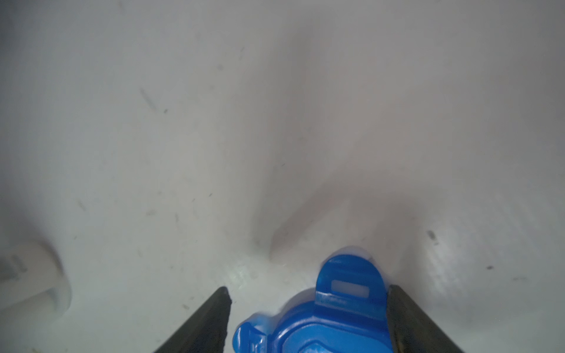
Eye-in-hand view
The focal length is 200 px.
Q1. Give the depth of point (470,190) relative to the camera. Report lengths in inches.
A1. 3.1 inches.

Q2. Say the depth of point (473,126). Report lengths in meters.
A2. 0.076 meters.

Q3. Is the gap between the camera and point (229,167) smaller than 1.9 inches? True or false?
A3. False.

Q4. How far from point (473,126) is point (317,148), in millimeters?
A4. 61 millimeters.

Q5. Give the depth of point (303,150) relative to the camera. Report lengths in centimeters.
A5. 9.5 centimeters.

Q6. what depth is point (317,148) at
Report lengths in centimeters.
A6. 9.3 centimeters.

